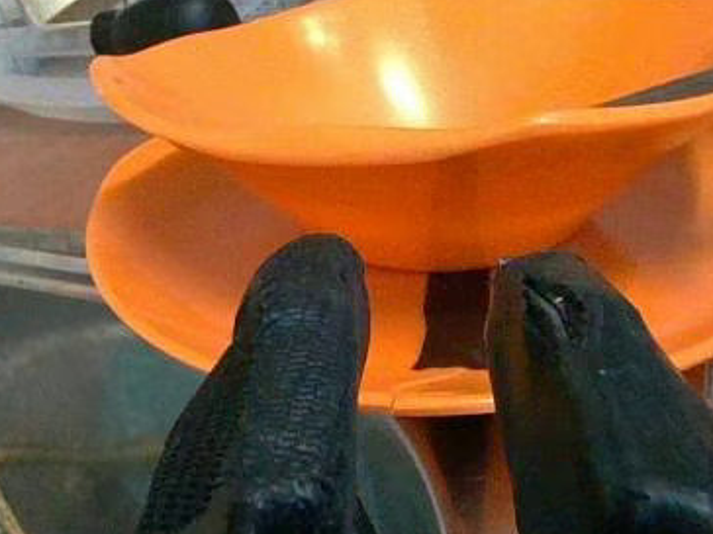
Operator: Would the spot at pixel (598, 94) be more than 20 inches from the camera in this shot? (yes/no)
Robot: No
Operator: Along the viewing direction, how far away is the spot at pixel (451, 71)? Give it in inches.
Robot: 12.1
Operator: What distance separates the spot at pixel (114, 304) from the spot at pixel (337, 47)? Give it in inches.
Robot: 6.0
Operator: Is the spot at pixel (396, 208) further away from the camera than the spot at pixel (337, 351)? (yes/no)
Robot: Yes
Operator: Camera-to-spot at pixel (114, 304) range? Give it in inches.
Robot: 8.0
